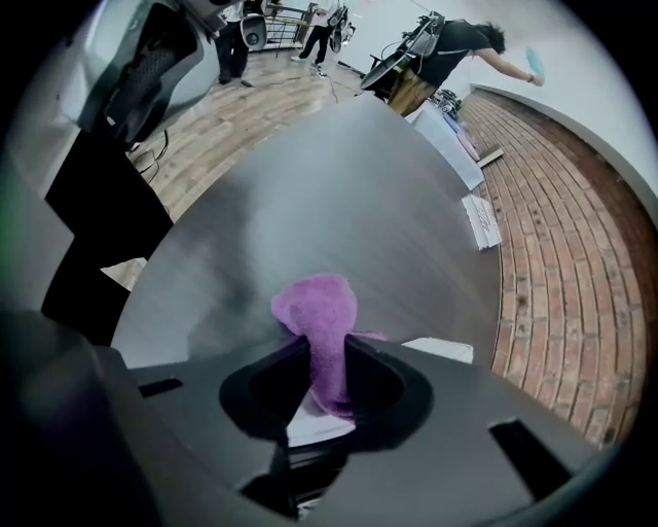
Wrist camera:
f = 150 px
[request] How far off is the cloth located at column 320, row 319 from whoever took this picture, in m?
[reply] 0.099 metres
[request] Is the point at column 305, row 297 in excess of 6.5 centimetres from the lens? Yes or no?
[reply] yes
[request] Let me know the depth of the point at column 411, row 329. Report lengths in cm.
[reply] 20.4 centimetres
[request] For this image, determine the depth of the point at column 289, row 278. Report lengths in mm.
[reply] 161 millimetres
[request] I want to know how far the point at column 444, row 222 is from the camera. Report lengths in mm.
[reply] 300 millimetres
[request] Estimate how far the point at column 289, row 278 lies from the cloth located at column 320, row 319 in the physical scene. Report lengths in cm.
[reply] 7.5 centimetres
